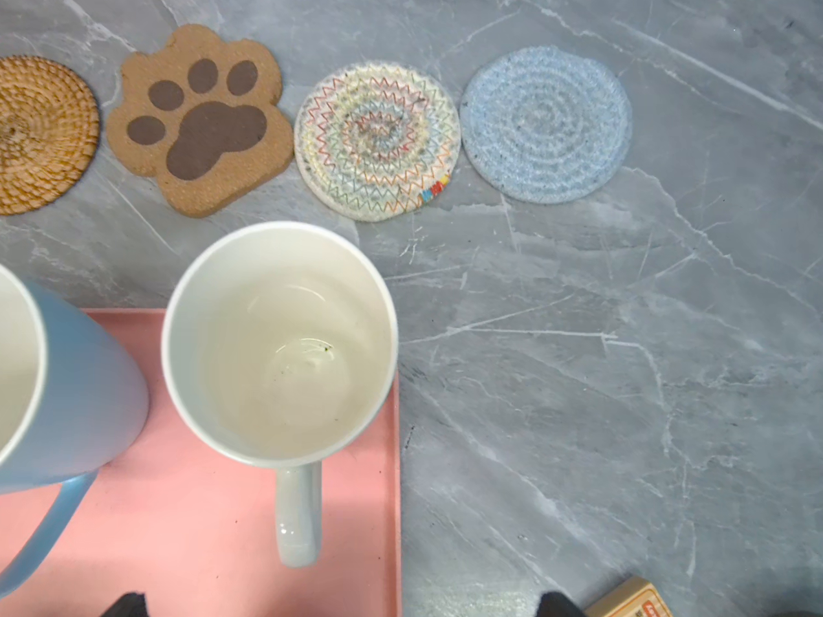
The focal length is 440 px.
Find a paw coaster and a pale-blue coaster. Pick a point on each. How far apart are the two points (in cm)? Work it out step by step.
Paw coaster: pixel (197, 129), depth ≈ 27.8 cm
Pale-blue coaster: pixel (547, 108), depth ≈ 27.9 cm
Offset across the image ≈ 22.4 cm
Depth offset = 27.9 - 27.8 = 0.1 cm
Distance = sqrt(offset across the image^2 + depth offset^2) = sqrt(22.4^2 + 0.1^2) = 22.4 cm
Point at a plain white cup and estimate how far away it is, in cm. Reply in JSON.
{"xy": [275, 372], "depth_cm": 24.8}
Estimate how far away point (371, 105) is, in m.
0.280
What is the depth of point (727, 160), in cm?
27.7
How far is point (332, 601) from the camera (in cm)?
22.9
